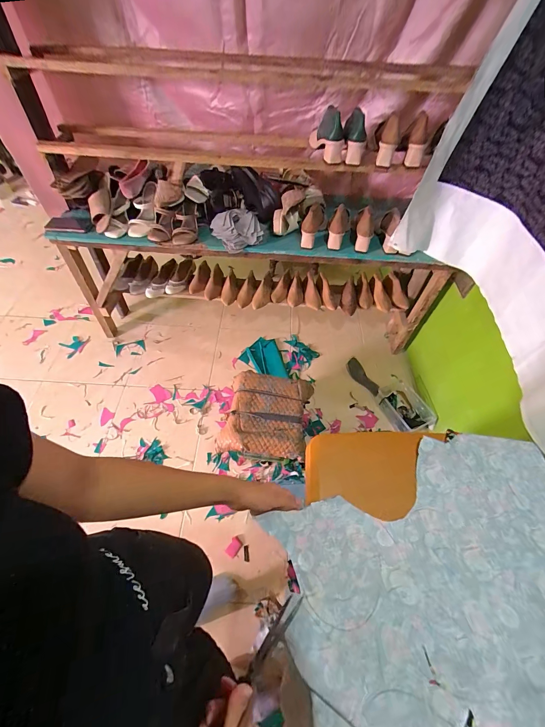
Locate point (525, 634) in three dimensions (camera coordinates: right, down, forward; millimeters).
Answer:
(366, 392, 433)

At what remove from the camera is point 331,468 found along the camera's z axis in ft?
1.884

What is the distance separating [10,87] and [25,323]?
3.968 ft

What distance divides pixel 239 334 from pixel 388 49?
1.290 meters

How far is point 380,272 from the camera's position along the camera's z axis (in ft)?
5.243

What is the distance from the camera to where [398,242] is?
1.089 meters

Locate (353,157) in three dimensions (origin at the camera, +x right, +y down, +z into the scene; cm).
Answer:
(27.2, -68.8, 100.1)

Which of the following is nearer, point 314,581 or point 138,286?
point 314,581

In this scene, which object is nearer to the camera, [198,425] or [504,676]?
[504,676]

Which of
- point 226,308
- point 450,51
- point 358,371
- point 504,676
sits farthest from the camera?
point 226,308

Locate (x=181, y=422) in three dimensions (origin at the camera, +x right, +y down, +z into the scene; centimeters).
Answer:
(-41.9, 27.0, 138.2)

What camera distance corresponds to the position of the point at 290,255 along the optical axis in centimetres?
114.6

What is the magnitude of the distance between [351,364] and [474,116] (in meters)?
1.045

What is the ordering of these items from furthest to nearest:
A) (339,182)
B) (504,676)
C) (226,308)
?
(226,308) → (339,182) → (504,676)

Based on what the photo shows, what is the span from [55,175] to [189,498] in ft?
4.295

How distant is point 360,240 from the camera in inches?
44.64

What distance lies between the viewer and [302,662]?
41.8 centimetres

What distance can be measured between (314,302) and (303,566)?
1285 mm

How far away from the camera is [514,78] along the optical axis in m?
0.807

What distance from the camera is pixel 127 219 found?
3.881 ft

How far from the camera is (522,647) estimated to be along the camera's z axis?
422 millimetres

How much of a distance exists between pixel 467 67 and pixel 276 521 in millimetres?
1589

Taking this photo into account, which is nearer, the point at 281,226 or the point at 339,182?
the point at 281,226
